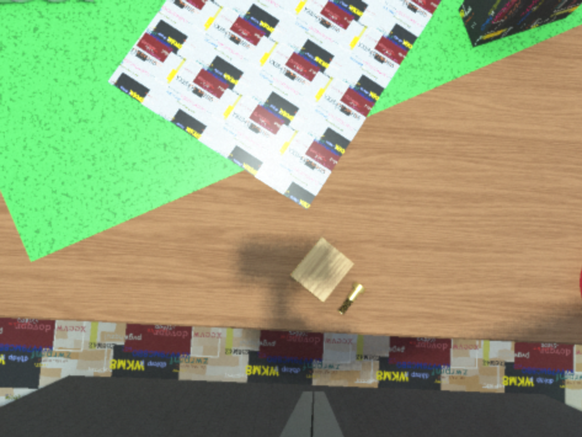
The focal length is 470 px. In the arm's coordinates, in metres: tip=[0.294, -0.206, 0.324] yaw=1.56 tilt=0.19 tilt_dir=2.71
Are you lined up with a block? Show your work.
Block: pixel (321, 270)
Going straight down, the gripper lands at: (292, 323)
Error right in the picture ≈ 0.023 m
Error up in the picture ≈ 0.046 m
Picture right, in the arm's axes = (cos(yaw), sin(yaw)) = (cos(1.56), sin(1.56)) = (0.011, 1.000)
Picture up, in the arm's axes = (-sin(yaw), cos(yaw)) = (-1.000, 0.011)
Move = error right × picture right + error up × picture up = 0.023 × (0.011, 1.000) + 0.046 × (-1.000, 0.011) = (-0.046, 0.024) m
New position = tip + move = (0.294, -0.206) + (-0.046, 0.024) = (0.248, -0.182) m
Distance to move = √((-0.046)² + 0.024²) = 0.052 m
Lined up (within 0.02 m)? 0.052 ≥ 0.02, so no
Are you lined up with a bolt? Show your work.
Bolt: pixel (352, 297)
Going straight down, the gripper lands at: (292, 323)
Error right in the picture ≈ 0.052 m
Error up in the picture ≈ 0.024 m
Picture right, in the arm's axes = (cos(yaw), sin(yaw)) = (cos(1.56), sin(1.56)) = (0.011, 1.000)
Picture up, in the arm's axes = (-sin(yaw), cos(yaw)) = (-1.000, 0.011)
Move = error right × picture right + error up × picture up = 0.052 × (0.011, 1.000) + 0.024 × (-1.000, 0.011) = (-0.023, 0.052) m
New position = tip + move = (0.294, -0.206) + (-0.023, 0.052) = (0.271, -0.154) m
Distance to move = √((-0.023)² + 0.052²) = 0.057 m
Lined up (within 0.02 m)? 0.057 ≥ 0.02, so no
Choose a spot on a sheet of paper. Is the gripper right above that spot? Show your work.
Sheet of paper: pixel (272, 78)
Going straight down, the gripper lands at: (292, 323)
Error right in the picture ≈ -0.018 m
Error up in the picture ≈ 0.221 m
Picture right, in the arm's axes = (cos(yaw), sin(yaw)) = (cos(1.56), sin(1.56)) = (0.011, 1.000)
Picture up, in the arm's axes = (-sin(yaw), cos(yaw)) = (-1.000, 0.011)
Move = error right × picture right + error up × picture up = -0.018 × (0.011, 1.000) + 0.221 × (-1.000, 0.011) = (-0.221, -0.016) m
New position = tip + move = (0.294, -0.206) + (-0.221, -0.016) = (0.073, -0.222) m
Distance to move = √((-0.221)² + (-0.016)²) = 0.222 m
Lined up (within 0.02 m)? 0.222 ≥ 0.02, so no
